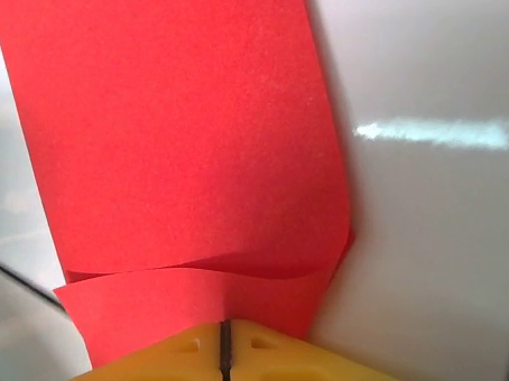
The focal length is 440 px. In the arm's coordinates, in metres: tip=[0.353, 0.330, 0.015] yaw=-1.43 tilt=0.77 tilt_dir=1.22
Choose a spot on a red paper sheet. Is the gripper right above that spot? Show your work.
Red paper sheet: at (154, 26)
Where the gripper would land: (236, 339)
Error right in the picture ≈ -0.015 m
Error up in the picture ≈ 0.067 m
Picture right, in the arm's axes = (cos(yaw), sin(yaw)) = (cos(-1.43), sin(-1.43)) = (0.140, -0.990)
Picture up, in the arm's axes = (-sin(yaw), cos(yaw)) = (0.990, 0.140)
Move = error right * picture right + error up * picture up = -0.015 * (0.140, -0.990) + 0.067 * (0.990, 0.140) = (0.064, 0.024) m
New position = tip + move = (0.353, 0.330) + (0.064, 0.024) = (0.417, 0.354) m
Distance to move = sqrt(0.064^2 + 0.024^2) = 0.068 m
Lined up (within 0.02 m)? 0.068 >= 0.02, so no
